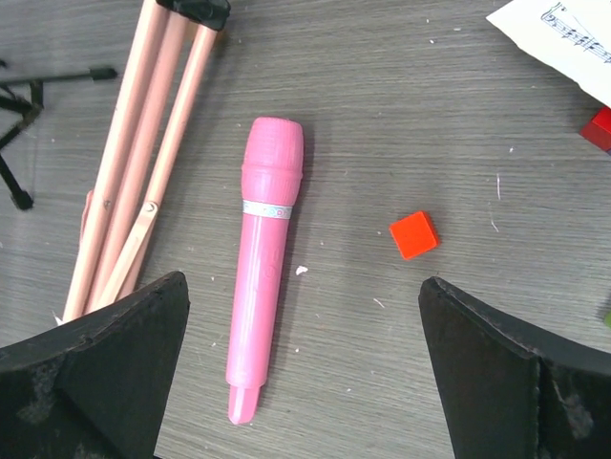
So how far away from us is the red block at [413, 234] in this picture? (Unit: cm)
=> 26.7 cm.
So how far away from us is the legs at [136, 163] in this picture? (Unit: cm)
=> 31.3 cm.
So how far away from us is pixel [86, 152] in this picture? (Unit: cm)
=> 41.3 cm.
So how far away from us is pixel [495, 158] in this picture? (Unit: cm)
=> 27.1 cm.
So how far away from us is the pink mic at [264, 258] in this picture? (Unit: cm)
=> 29.9 cm.
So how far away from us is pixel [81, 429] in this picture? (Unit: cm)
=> 8.1 cm.
